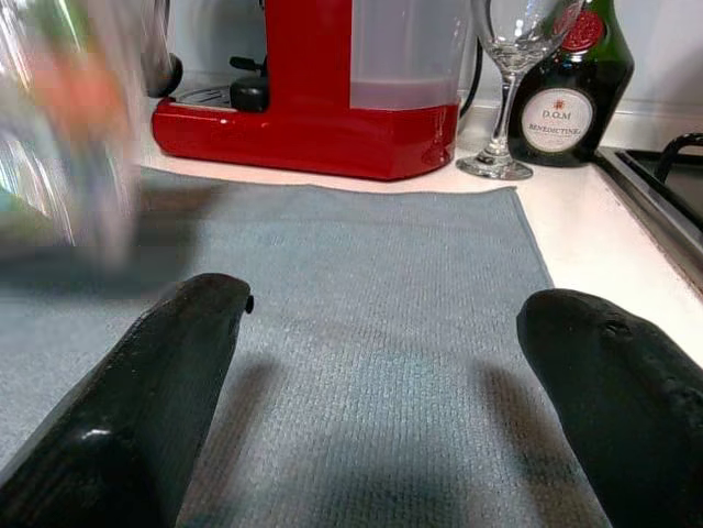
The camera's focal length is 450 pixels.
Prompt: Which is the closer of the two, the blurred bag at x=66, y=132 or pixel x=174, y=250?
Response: the blurred bag at x=66, y=132

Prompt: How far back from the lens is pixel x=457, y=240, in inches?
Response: 9.3 in

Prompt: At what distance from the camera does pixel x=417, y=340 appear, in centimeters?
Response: 15.8 cm

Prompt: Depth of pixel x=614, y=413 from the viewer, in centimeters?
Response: 7.1 cm

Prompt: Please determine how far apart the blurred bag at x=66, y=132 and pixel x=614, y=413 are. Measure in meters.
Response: 0.158 m

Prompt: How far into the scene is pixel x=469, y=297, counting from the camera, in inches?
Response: 7.3 in

